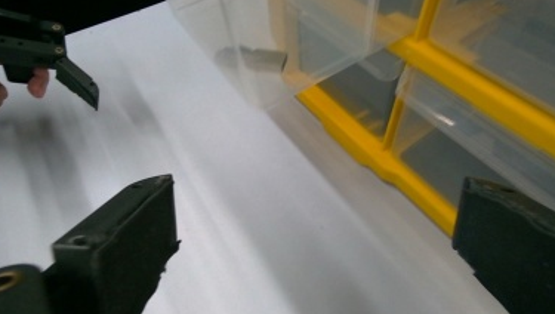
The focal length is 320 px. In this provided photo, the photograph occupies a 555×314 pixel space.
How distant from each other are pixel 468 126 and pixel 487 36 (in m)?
0.043

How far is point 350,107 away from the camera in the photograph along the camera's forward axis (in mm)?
272

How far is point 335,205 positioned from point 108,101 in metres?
0.266

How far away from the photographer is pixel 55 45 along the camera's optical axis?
0.256 metres

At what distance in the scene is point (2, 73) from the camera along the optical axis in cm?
37.4

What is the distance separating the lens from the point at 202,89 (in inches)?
13.89

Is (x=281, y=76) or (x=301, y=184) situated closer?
(x=281, y=76)

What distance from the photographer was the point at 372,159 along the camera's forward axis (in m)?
0.255

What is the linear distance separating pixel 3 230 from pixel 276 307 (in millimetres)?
230

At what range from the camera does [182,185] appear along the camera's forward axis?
0.277 m

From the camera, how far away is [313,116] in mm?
316

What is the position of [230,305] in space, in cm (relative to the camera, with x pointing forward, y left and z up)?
(21.4, 3.2, -10.0)

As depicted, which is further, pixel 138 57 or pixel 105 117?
pixel 138 57

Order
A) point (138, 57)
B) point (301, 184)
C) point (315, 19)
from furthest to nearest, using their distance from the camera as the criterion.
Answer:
1. point (138, 57)
2. point (301, 184)
3. point (315, 19)

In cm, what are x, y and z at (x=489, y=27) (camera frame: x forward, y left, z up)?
(14.2, -9.4, 5.8)

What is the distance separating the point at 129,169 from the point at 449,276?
10.70 inches

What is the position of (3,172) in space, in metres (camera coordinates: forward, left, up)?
(0.298, 0.252, -0.014)

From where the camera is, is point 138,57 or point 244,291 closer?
point 244,291

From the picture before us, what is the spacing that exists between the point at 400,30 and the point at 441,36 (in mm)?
21

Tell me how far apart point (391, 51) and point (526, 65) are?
0.069 metres

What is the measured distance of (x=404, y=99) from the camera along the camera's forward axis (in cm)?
19.0

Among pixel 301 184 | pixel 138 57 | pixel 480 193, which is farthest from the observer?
pixel 138 57

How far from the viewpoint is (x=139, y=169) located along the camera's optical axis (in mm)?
291
